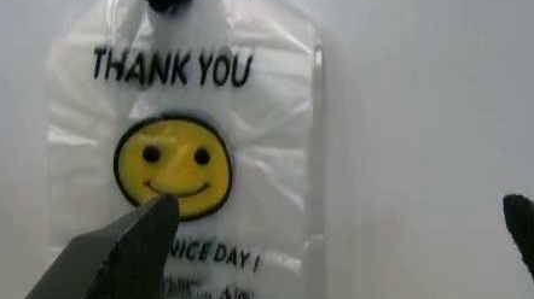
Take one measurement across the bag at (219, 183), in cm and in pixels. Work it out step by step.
Physical size ≈ 30.9 cm
Opposite edges: (49, 185), (320, 182)
Size in pixels = √((320 - 49)² + (185 - 182)²) = 271 px
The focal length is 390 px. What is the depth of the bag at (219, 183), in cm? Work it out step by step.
Distance from the camera = focal length × physical size / size in pixels = 390 × 30.9 / 271 = 44.5 cm
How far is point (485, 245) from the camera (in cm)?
41.2
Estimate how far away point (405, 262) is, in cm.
42.8
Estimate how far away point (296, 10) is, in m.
0.399
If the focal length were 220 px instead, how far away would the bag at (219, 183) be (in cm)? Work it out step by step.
Distance from the camera = focal length × physical size / size in pixels = 220 × 30.9 / 271 = 25.1 cm
